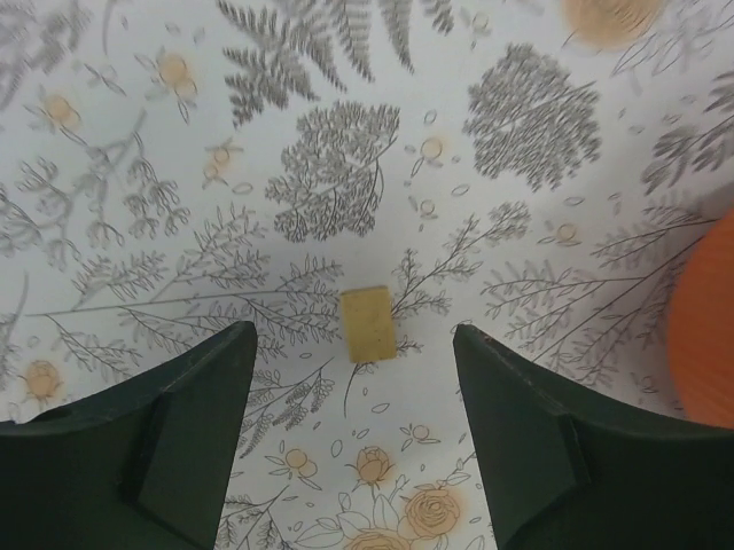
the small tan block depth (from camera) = 200 mm.
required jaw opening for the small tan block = 21 mm.
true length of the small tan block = 32 mm.
